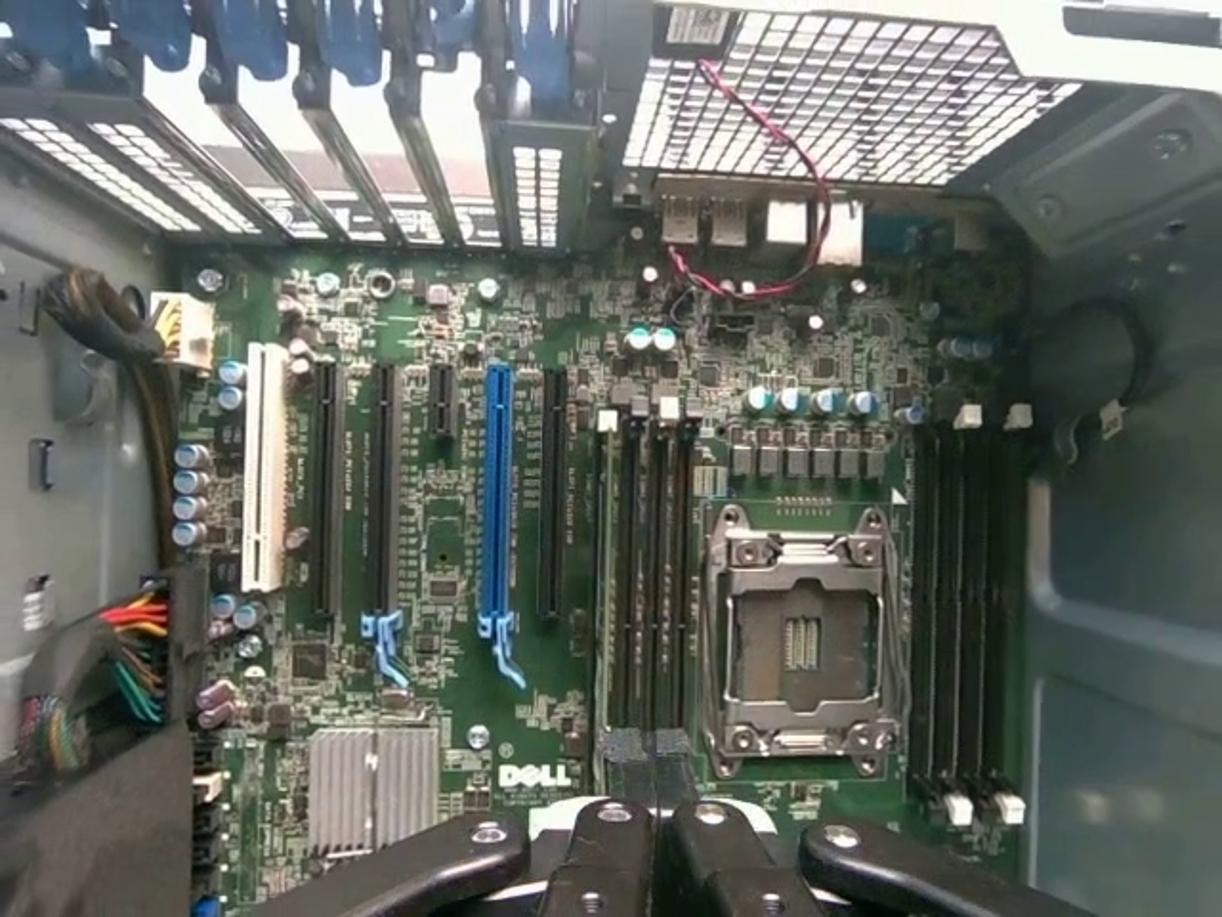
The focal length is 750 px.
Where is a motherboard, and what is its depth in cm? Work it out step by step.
Position in the image: (516, 514)
Opposite edges: (211, 582), (970, 548)
Size in the image = sqrt((970 - 211)^2 + (582 - 548)^2) = 760 px
Physical size ≈ 28.5 cm
Depth = focal length * physical size / size in the image = 750 * 28.5 / 760 = 28.1 cm
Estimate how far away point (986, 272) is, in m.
0.298
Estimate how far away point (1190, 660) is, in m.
0.223
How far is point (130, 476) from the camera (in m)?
0.254
